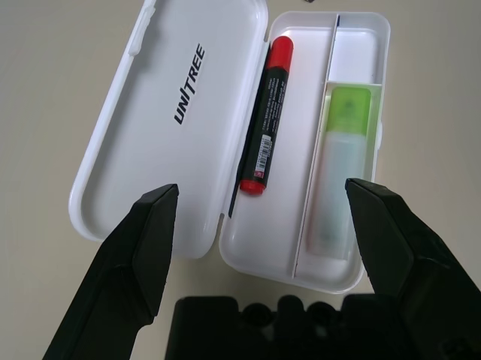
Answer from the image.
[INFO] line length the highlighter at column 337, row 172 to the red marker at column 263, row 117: 6.1 centimetres
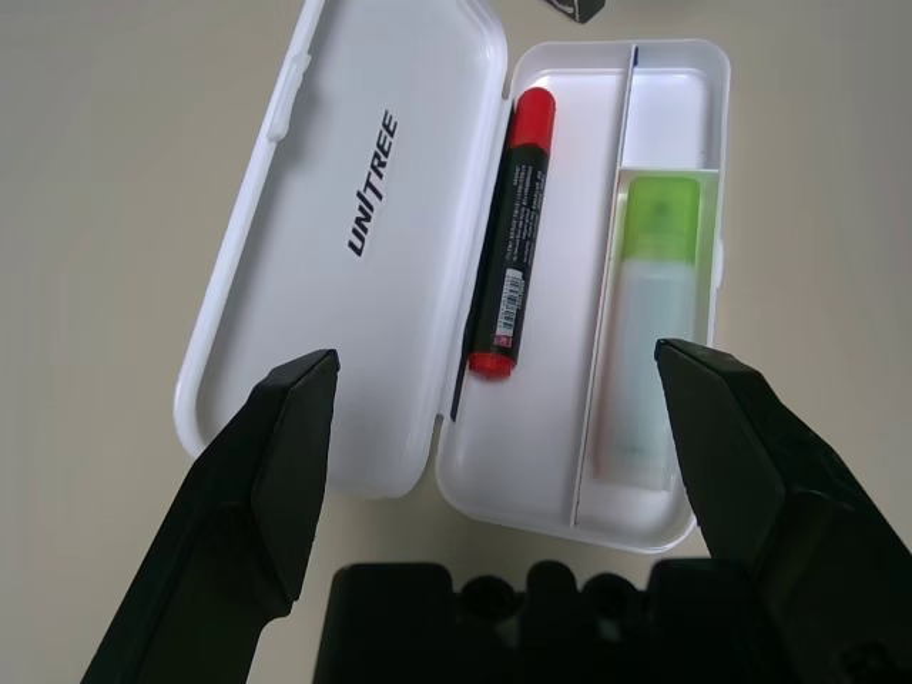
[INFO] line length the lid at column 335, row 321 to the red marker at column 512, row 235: 7.7 centimetres
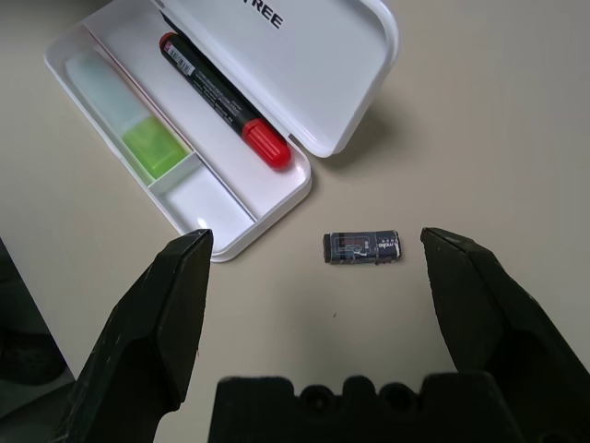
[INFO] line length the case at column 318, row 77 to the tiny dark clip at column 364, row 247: 9.6 centimetres
